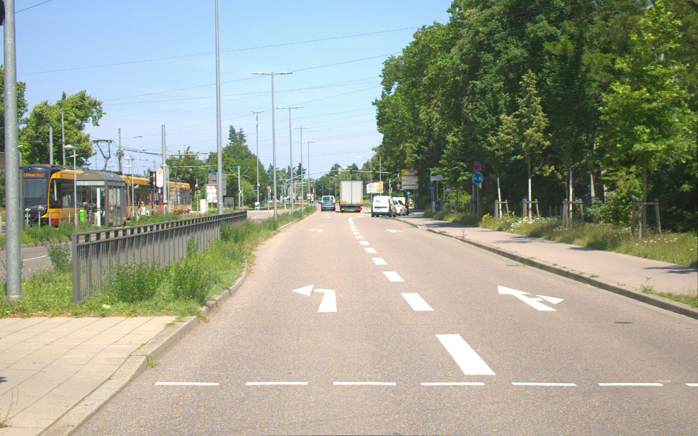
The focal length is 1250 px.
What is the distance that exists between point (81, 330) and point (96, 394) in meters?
3.91

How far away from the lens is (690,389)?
32.3 ft

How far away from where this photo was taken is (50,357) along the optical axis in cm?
1099

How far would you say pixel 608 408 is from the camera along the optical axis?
900 cm

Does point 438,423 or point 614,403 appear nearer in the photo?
point 438,423

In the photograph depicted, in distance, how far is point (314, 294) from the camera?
63.5ft

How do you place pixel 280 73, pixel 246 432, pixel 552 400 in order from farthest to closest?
pixel 280 73 → pixel 552 400 → pixel 246 432

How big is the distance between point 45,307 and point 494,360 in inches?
243

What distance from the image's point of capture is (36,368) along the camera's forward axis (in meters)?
10.3

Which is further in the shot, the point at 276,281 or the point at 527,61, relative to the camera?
the point at 527,61

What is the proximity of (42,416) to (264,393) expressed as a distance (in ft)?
6.09

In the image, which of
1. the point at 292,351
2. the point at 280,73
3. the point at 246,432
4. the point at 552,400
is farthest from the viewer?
the point at 280,73

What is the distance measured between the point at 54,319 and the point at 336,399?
6.11 m

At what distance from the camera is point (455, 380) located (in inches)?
405

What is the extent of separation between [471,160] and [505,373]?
6021 centimetres

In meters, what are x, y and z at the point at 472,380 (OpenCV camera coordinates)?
(1.04, 1.36, 10.25)

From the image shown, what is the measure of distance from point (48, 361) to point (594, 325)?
678 cm

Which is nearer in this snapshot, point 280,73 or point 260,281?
point 260,281

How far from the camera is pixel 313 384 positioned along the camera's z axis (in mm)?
10019

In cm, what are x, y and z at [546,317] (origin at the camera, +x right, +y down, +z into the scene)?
(251, 130, 1568)

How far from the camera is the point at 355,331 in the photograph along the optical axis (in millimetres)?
13983

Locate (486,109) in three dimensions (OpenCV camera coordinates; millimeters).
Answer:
(7909, -5810, 70271)

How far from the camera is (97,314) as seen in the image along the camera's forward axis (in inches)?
575
